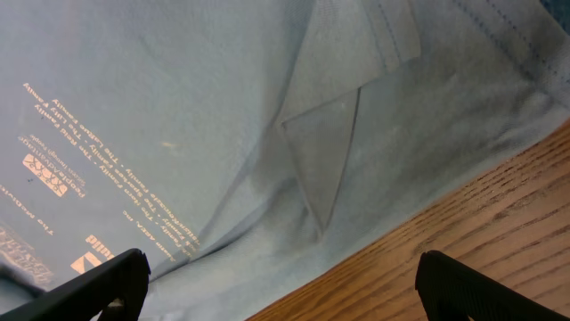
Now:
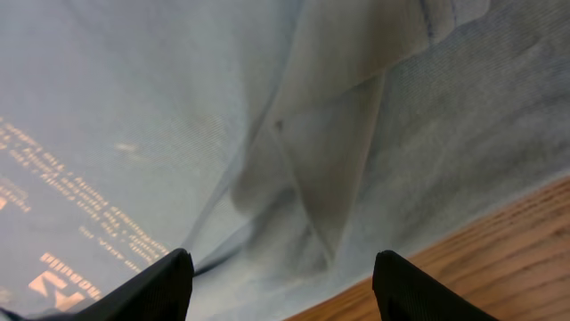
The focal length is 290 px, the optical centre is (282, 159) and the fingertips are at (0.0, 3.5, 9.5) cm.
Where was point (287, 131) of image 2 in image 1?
[290, 131]
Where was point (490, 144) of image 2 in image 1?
[435, 143]
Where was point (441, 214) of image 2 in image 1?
[404, 197]
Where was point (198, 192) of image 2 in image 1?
[221, 181]
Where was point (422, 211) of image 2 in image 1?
[391, 196]
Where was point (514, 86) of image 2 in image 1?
[446, 102]
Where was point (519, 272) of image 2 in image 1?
[473, 251]
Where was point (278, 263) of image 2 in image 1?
[282, 239]
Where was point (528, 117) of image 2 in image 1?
[458, 124]
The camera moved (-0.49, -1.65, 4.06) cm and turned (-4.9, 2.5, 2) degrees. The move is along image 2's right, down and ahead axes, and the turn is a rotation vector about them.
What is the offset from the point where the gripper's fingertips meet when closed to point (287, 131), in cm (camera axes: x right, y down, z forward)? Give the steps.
Same point in image 1: (290, 131)
Lens distortion: small
Corrected for the turn = (290, 131) rotated by (4.9, -2.5, -2) degrees = (276, 106)
Parallax in y = 106 - 131 = -25 px
Pixels from centre = 106 - 159 = -53 px
Depth = (focal length · move down - pixels from centre · move ahead) / parallax = (290 · (-1.65) - (-53) · 4.06) / (-25) = (-478.5 - (-215.18)) / (-25) = -263.32 / (-25) = 10.5 cm
Right of the camera = (x - centre x) · depth / focal length = (287 - 282) · 10.5 / 290 = 0.2 cm
Down from the camera = (y - centre y) · depth / focal length = (131 - 159) · 10.5 / 290 = -1.0 cm
Offset = (right, down, depth) - fingertips = (0.2, -1.0, 10.5) - (0.0, 3.5, 9.5) = (0.2, -4.5, 1.0) cm
Between the fingers? no
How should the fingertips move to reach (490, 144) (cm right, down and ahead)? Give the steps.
Same point in image 1: (435, 143)
Lens distortion: small
Corrected for the turn = (435, 143) rotated by (4.9, -2.5, -2) degrees = (419, 113)
Parallax in x = 419 - 490 = -71 px
Pixels from centre = 419 - 282 = 137 px
Depth = (focal length · move right - pixels from centre · move ahead) / parallax = (290 · (-0.49) - 137 · 4.06) / (-71) = (-142.1 - 556.22) / (-71) = -698.32 / (-71) = 9.8 cm
Right of the camera = (x - centre x) · depth / focal length = (490 - 282) · 9.8 / 290 = 7.0 cm
Down from the camera = (y - centre y) · depth / focal length = (144 - 159) · 9.8 / 290 = -0.5 cm
Offset = (right, down, depth) - fingertips = (7.0, -0.5, 9.8) - (0.0, 3.5, 9.5) = (7.0, -4.0, 0.3) cm
Between the fingers? no
